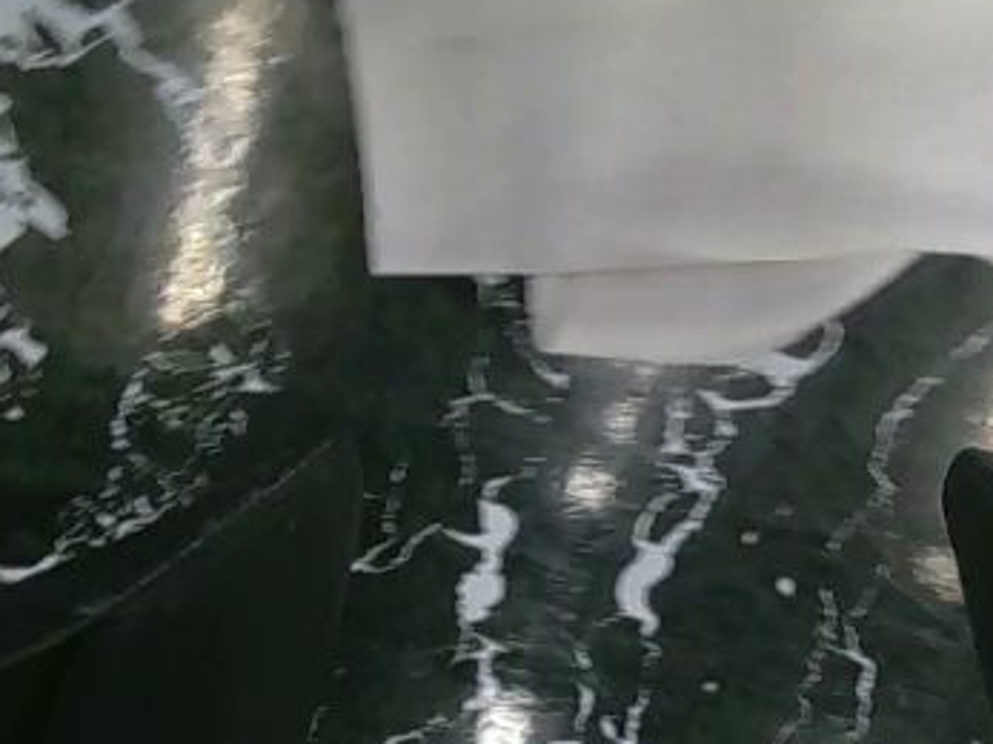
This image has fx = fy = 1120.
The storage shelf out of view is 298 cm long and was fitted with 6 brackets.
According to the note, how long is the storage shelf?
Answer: 298 cm
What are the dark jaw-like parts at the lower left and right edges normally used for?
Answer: They are normally used for grasping and holding things.
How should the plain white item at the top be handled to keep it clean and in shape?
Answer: Grip it gently by an edge with clean fingers, without crushing or dragging it.
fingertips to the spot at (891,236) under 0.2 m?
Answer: yep
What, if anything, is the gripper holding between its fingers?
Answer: Nothing
